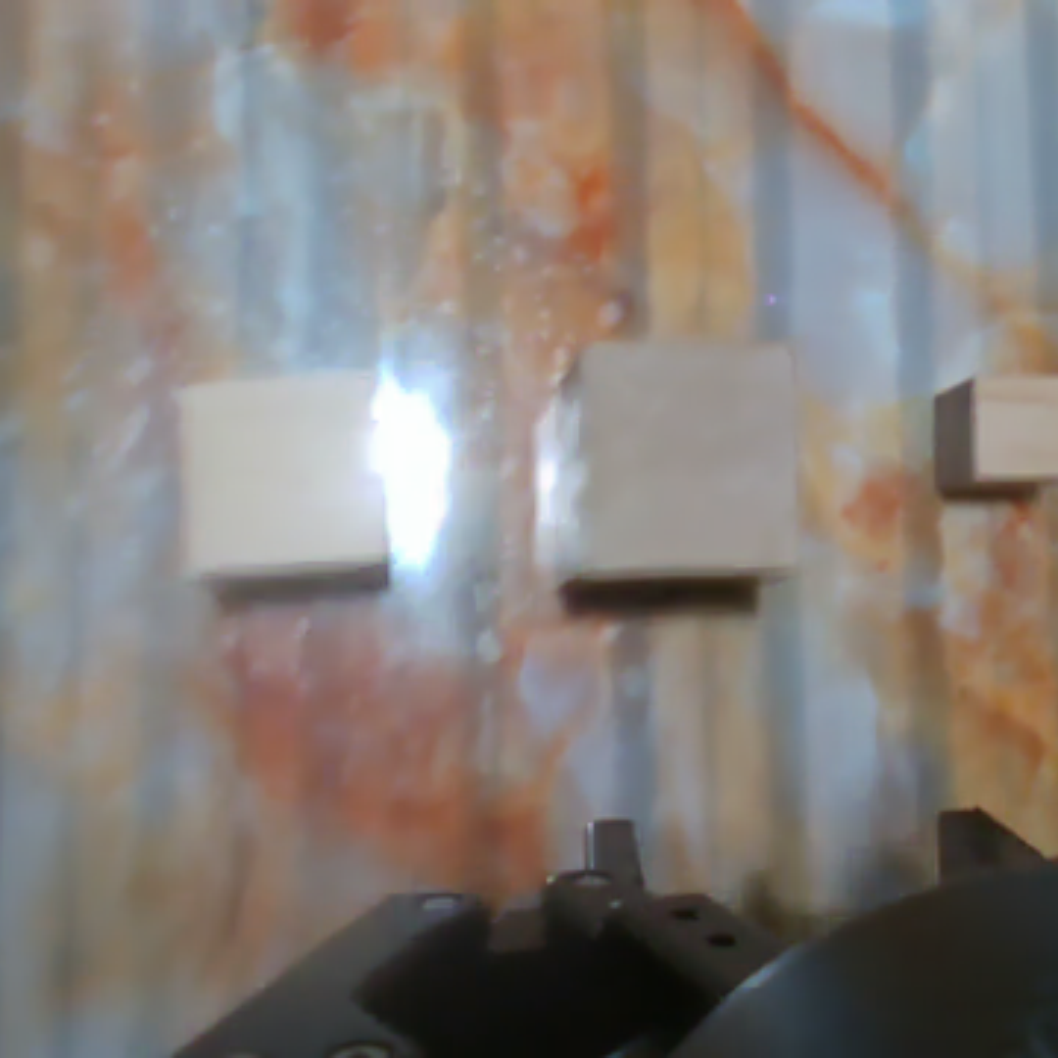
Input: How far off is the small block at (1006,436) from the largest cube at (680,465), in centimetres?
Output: About 10.7 cm, straight-line.
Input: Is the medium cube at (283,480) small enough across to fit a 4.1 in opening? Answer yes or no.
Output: yes
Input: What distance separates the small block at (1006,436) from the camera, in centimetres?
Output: 38.0 cm or so.
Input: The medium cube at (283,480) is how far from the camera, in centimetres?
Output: The camera is 33.6 cm from the medium cube at (283,480).
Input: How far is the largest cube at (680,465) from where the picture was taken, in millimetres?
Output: The depth is 336 mm.
